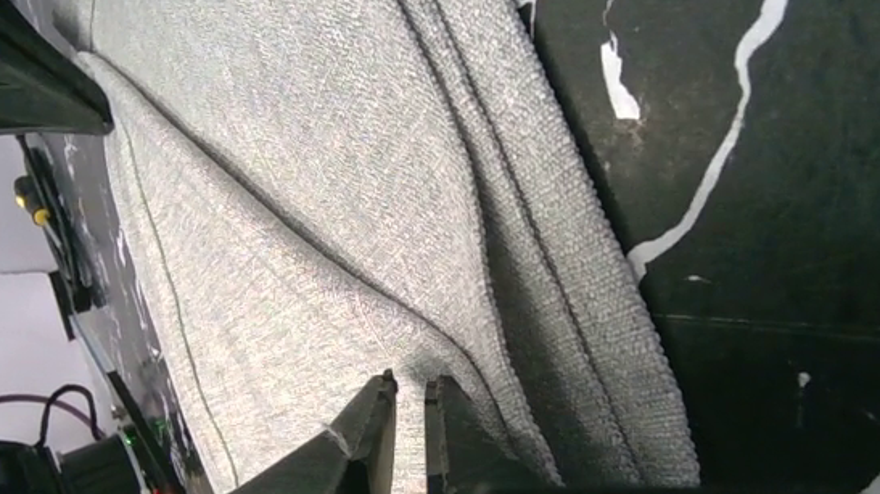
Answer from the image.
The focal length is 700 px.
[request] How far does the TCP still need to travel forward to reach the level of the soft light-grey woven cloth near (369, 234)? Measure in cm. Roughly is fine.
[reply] 3 cm.
